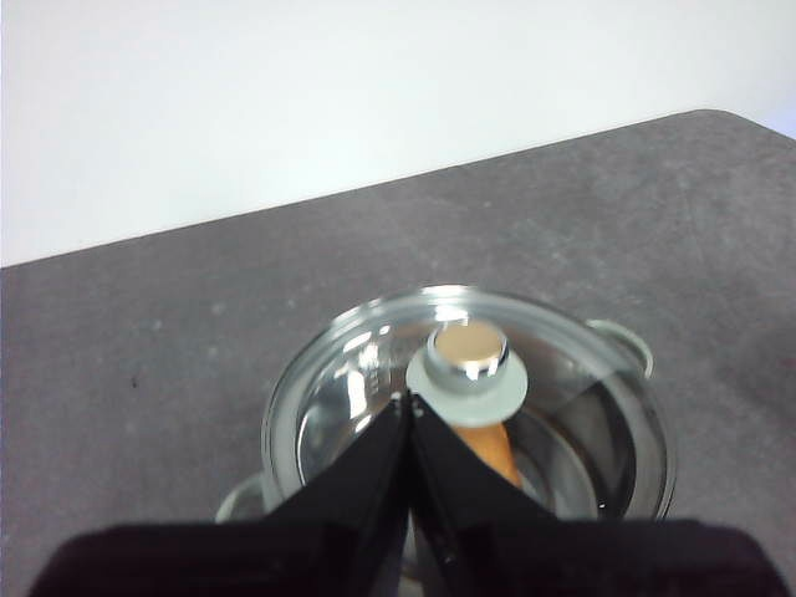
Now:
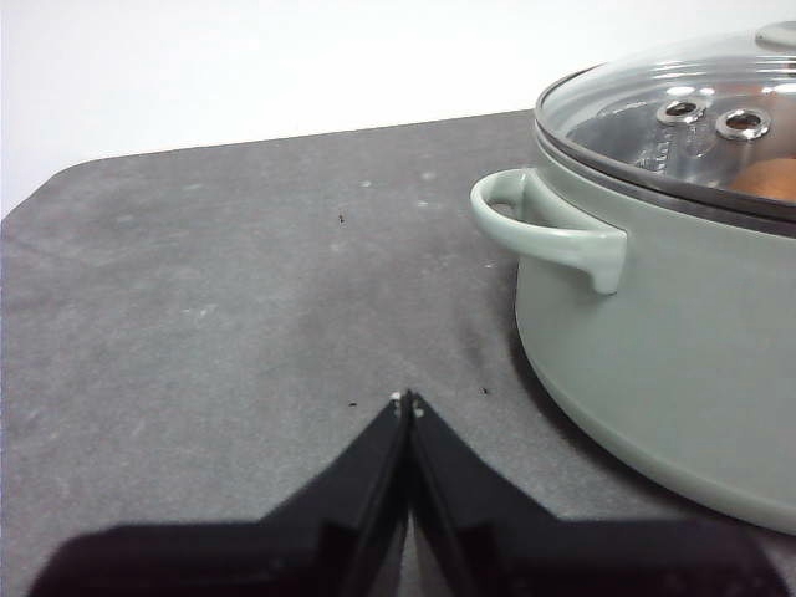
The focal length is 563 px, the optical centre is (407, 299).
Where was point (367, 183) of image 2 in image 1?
[159, 327]
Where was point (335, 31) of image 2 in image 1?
[105, 156]
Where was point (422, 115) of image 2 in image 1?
[212, 216]
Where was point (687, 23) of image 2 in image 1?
[441, 117]
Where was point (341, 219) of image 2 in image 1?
[134, 385]
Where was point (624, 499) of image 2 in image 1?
out of view
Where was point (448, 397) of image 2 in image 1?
out of view
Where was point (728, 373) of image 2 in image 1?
out of view
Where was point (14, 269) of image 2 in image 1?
out of view
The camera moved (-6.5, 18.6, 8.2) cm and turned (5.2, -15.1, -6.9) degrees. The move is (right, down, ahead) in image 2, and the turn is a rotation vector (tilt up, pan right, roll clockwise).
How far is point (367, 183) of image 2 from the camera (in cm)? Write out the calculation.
Match in image 1: (159, 327)
Lens distortion: small
Corrected for the turn = (159, 327) rotated by (-5.2, 15.1, 6.9) degrees = (316, 355)
Disparity in y = 355 - 183 = 172 px
Pixels from centre = 355 - 299 = 56 px
Depth = (focal length * move down - pixels from centre * move ahead) / disparity = (563 * 18.6 - 56 * 8.2) / 172 = (10471.8 - 459.2) / 172 = 10012.6 / 172 = 58.2 cm
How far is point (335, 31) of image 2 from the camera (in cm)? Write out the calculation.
Match in image 1: (105, 156)
Lens distortion: small
Corrected for the turn = (105, 156) rotated by (-5.2, 15.1, 6.9) degrees = (293, 197)
Disparity in y = 197 - 31 = 166 px
Pixels from centre = 197 - 299 = -102 px
Depth = (focal length * move down - pixels from centre * move ahead) / disparity = (563 * 18.6 - (-102) * 8.2) / 166 = (10471.8 - (-836.4)) / 166 = 11308.2 / 166 = 68.1 cm
